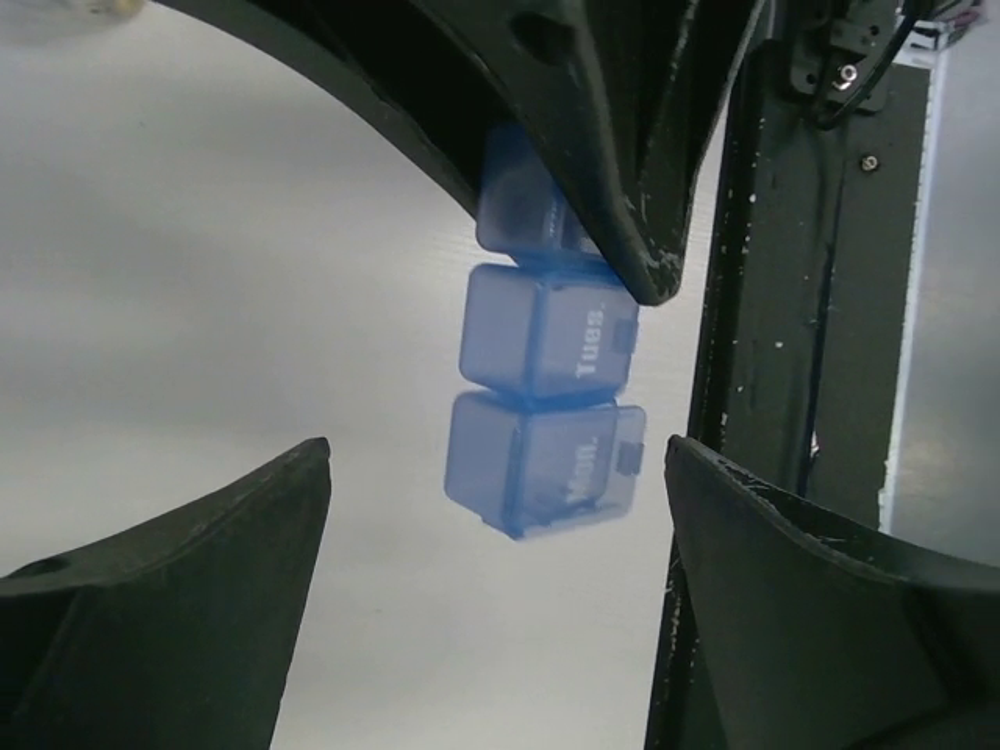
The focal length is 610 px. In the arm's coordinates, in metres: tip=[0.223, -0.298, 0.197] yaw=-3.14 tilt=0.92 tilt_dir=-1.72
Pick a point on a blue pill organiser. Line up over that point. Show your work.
Blue pill organiser: at (539, 472)
Where the gripper would land: (497, 452)
Offset right in the image ≈ 0.005 m
Offset up in the image ≈ -0.002 m
Image right, in the arm's axes = (cos(yaw), sin(yaw)) = (cos(-3.14), sin(-3.14)) = (-1.000, -0.002)
Image up, in the arm's axes = (-sin(yaw), cos(yaw)) = (0.002, -1.000)
Move = offset right * image right + offset up * image up = 0.005 * (-1.000, -0.002) + (-0.002) * (0.002, -1.000) = (-0.005, 0.002) m
Target = tip + move = (0.223, -0.298) + (-0.005, 0.002) = (0.218, -0.296) m
Length of the move = sqrt((-0.005)^2 + 0.002^2) = 0.005 m
Lined up before moving (within 0.02 m)? 0.005 < 0.02, so yes
